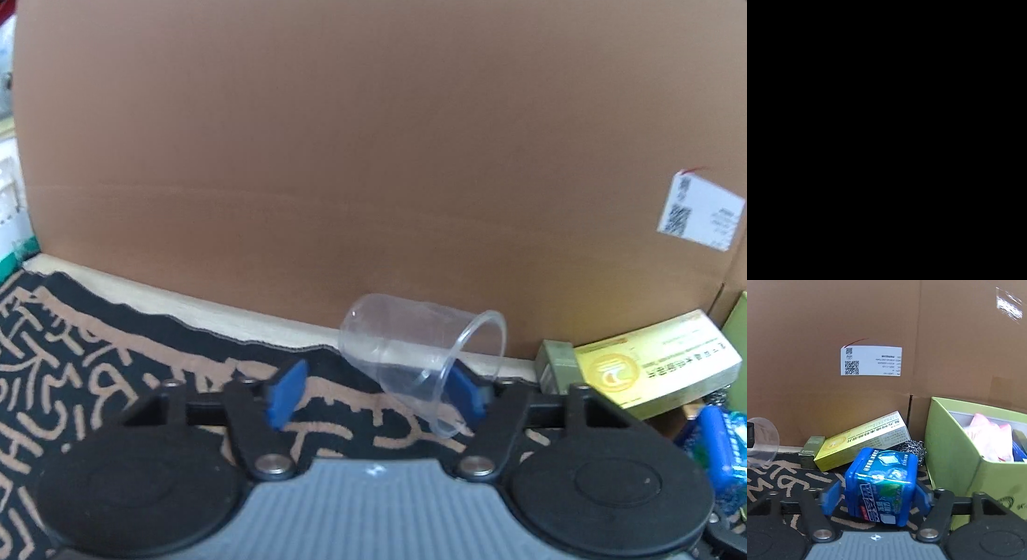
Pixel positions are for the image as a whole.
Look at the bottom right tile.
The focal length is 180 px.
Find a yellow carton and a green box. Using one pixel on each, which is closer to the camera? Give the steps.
Yellow carton: at (863, 441), depth ≈ 20.7 cm
Green box: at (952, 457), depth ≈ 16.1 cm
Compare the depths: 16.1 < 20.7
Closer to the camera: green box
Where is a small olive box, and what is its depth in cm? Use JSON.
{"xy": [811, 450], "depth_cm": 22.8}
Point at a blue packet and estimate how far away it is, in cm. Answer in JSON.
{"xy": [882, 487], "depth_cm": 11.8}
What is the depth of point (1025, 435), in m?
0.24
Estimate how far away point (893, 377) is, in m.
0.23
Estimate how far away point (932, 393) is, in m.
0.25
